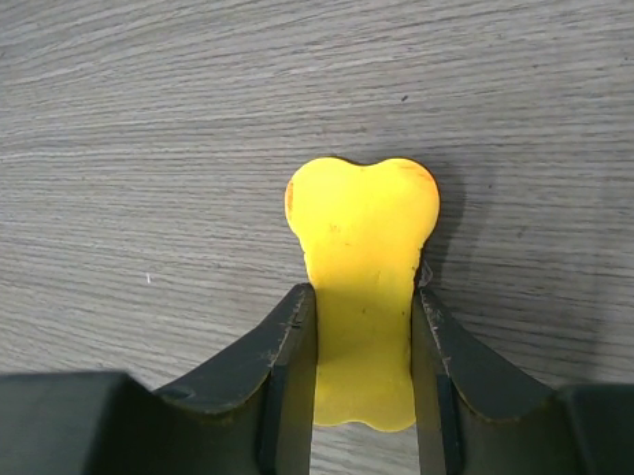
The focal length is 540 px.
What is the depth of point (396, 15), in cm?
16.1
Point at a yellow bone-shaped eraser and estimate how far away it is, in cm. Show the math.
Position in the image: (362, 221)
Endpoints: (357, 420), (362, 165)
Size in pixels = √((362 − 357)² + (420 − 165)²) = 255 px
Real size ≈ 6.6 cm
Depth = focal length × real size ÷ size in pixels = 540 × 6.6 ÷ 255 = 14.0 cm
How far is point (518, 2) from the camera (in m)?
0.143
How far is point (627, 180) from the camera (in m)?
0.129
